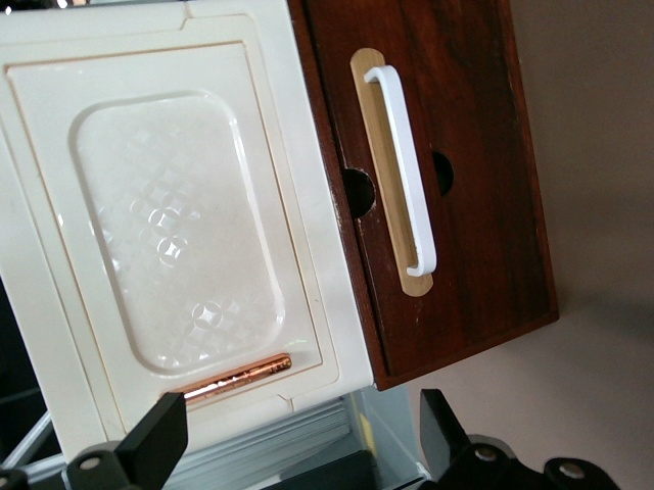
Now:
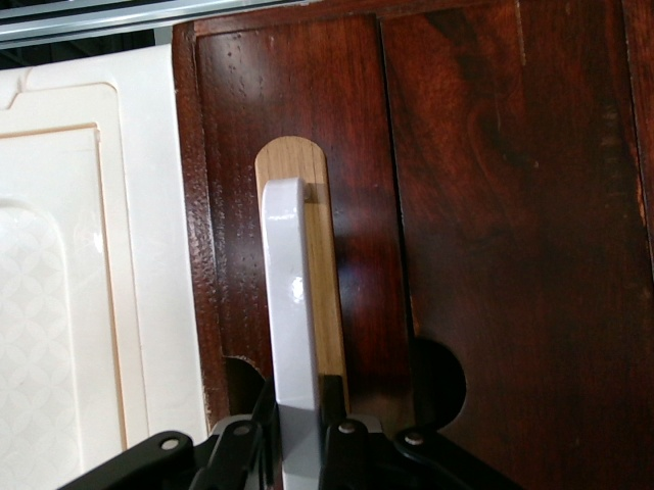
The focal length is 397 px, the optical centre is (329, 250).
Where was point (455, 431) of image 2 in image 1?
[452, 194]
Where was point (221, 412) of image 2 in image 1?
[343, 203]
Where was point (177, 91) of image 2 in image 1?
[293, 21]
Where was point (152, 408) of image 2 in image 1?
[302, 207]
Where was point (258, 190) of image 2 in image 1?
[354, 77]
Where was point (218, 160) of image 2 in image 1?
[326, 62]
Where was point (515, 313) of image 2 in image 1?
[469, 136]
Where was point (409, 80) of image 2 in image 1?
[414, 20]
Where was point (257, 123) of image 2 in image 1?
[344, 41]
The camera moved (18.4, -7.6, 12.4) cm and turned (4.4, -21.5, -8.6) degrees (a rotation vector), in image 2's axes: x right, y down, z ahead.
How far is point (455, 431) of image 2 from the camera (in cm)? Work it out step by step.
Same point in image 1: (452, 194)
Lens distortion: small
With the camera's turn undone = (452, 194) rotated by (-4.4, 21.5, 8.6) degrees = (652, 252)
Shift in x = 652 − 455 = 197 px
Pixels from centre = 652 − 329 = 323 px
Depth = (focal length × move right − pixels from centre × move ahead) / shift = (397 × 18.4 − 323 × 12.4) / 197 = (7304.8 − 4005.2) / 197 = 3299.6 / 197 = 16.7 cm
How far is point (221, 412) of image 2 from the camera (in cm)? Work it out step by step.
Same point in image 1: (343, 203)
Lens distortion: small
With the camera's turn undone = (343, 203) rotated by (-4.4, 21.5, 8.6) degrees = (506, 246)
Shift in x = 506 − 221 = 285 px
Pixels from centre = 506 − 329 = 177 px
Depth = (focal length × move right − pixels from centre × move ahead) / shift = (397 × 18.4 − 177 × 12.4) / 285 = (7304.8 − 2194.8) / 285 = 5110 / 285 = 17.9 cm
